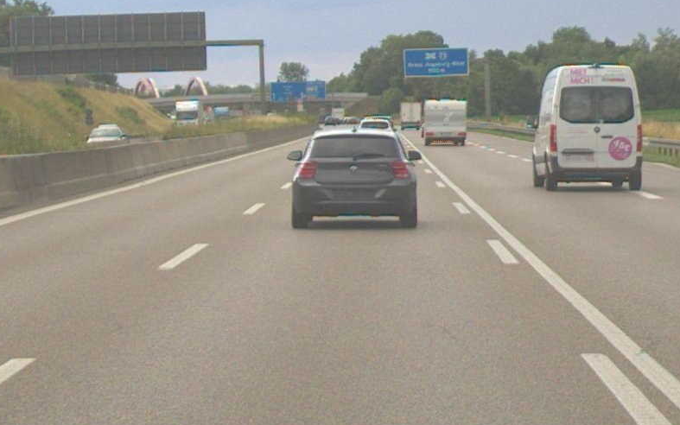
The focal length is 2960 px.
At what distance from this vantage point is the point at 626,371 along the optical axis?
1808 cm

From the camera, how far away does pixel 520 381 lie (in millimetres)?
17437

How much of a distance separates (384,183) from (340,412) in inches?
949

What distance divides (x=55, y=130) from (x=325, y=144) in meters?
21.5

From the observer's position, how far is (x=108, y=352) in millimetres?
19381

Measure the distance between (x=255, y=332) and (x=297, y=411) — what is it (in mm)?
5779

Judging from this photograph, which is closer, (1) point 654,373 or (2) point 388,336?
(1) point 654,373

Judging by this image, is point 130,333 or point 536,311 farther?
point 536,311

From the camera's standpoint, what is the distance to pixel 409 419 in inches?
599

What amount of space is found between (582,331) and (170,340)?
3.09 m

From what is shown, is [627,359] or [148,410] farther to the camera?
[627,359]

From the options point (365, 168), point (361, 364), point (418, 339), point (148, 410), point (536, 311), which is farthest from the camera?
point (365, 168)

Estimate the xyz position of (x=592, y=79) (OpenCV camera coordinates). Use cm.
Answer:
(517, -271, 6059)

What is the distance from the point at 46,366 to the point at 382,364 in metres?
2.10

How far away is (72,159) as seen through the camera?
58666 millimetres

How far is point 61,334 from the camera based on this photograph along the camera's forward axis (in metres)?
21.5

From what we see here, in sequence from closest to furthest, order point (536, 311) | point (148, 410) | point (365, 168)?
point (148, 410)
point (536, 311)
point (365, 168)

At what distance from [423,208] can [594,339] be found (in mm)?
19124

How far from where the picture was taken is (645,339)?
802 inches

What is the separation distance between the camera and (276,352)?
19471mm

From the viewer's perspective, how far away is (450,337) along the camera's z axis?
20.9 meters

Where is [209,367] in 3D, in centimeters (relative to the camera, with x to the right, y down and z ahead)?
(-81, 95, 1832)

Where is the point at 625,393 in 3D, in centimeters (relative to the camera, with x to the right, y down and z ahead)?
(160, 101, 1664)
